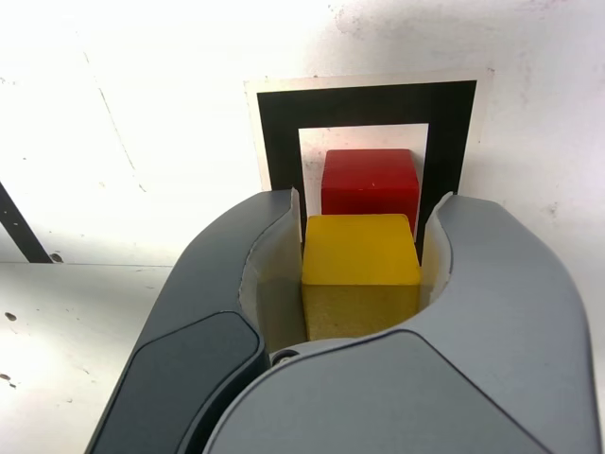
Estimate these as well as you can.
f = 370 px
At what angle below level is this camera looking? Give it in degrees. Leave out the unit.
53
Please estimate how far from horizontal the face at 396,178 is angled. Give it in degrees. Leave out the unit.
89
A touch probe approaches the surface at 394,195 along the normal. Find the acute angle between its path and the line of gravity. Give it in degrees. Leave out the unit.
9
